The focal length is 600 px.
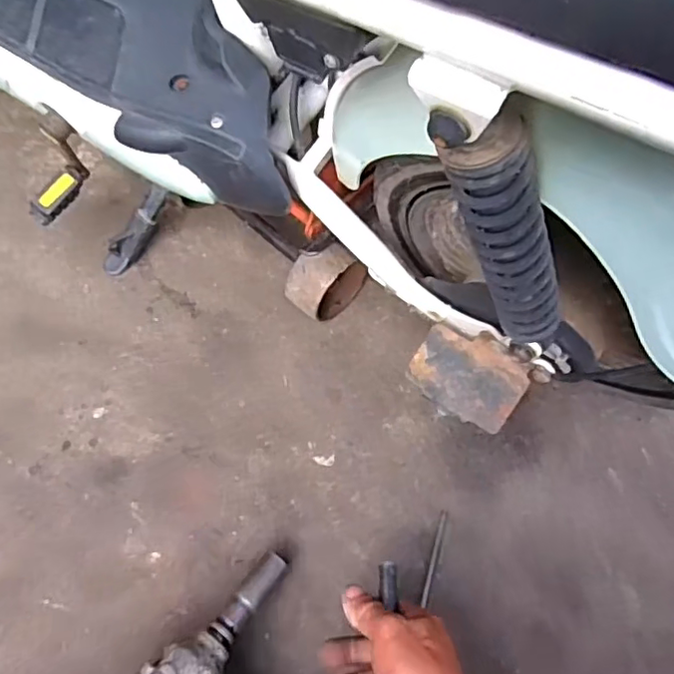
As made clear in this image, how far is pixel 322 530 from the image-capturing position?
59.1cm

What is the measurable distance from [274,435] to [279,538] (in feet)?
0.348

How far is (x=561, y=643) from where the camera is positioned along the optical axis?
0.555m

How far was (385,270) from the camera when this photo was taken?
1.713 ft

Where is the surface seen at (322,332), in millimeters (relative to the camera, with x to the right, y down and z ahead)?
(-17, -6, 707)

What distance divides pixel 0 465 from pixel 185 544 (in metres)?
0.210

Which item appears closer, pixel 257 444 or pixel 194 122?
pixel 194 122

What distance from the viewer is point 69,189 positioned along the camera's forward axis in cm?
62.5

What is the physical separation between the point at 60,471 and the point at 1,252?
0.306 metres

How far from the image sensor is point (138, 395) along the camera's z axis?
0.659 metres

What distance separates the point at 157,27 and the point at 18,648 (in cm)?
54.3

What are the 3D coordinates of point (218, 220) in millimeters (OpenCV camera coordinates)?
(-153, -150, 775)

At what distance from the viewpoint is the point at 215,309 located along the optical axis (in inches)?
28.41

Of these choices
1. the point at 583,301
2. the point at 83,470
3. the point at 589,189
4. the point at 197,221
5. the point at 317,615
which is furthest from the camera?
the point at 197,221

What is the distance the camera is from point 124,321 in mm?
703

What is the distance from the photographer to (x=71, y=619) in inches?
21.45

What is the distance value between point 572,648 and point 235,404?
39.7cm

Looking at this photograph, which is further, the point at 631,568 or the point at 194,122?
the point at 631,568

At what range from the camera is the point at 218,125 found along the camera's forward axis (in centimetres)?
45.9

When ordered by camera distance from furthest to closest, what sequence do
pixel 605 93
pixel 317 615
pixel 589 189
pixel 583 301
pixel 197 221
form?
pixel 197 221 > pixel 317 615 > pixel 583 301 > pixel 589 189 > pixel 605 93

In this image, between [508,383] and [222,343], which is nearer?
[508,383]

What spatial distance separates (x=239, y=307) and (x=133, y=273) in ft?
0.455

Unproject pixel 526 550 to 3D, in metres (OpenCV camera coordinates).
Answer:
(0.185, 0.208, 0.597)
